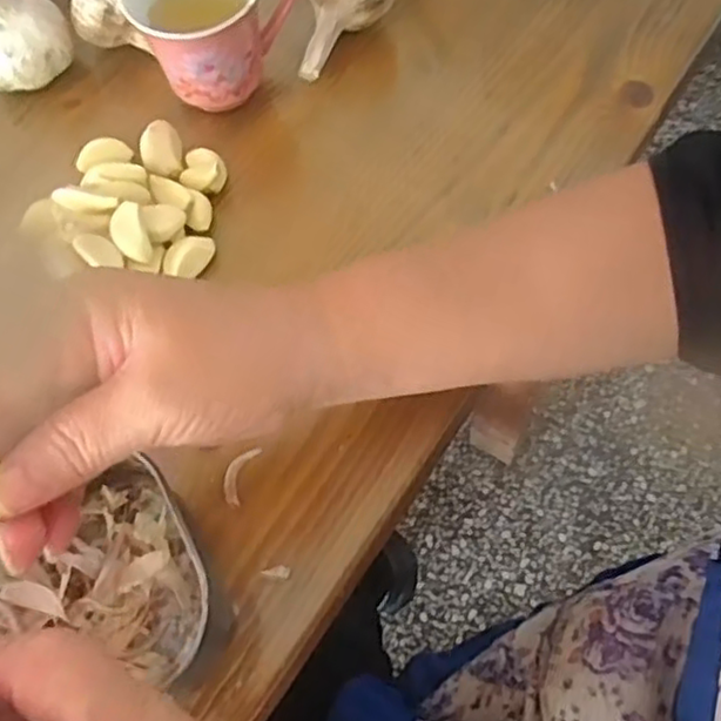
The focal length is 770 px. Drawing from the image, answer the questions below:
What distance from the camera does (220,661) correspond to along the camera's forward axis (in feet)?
1.077

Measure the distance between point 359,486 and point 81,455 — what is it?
0.146m

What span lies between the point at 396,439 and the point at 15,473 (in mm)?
173

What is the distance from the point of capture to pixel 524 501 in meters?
1.092

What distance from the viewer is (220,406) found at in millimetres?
260

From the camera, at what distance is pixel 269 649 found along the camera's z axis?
330 millimetres

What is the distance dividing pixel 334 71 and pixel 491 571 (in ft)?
2.537

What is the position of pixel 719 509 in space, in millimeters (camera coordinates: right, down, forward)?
(500, 207, 1062)

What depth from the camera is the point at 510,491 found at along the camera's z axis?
1.101m

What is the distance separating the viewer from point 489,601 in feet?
3.400

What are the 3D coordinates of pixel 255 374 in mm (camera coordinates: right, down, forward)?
(-36, 5, 268)

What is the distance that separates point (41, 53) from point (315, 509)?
1.003 ft

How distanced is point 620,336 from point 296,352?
15.2 centimetres

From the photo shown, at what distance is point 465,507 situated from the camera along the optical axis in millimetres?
1099

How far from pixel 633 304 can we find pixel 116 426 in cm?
21.6

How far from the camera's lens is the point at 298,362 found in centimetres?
28.0

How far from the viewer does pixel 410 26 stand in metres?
0.483

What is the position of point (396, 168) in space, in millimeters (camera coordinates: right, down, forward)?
(21, -108, 434)
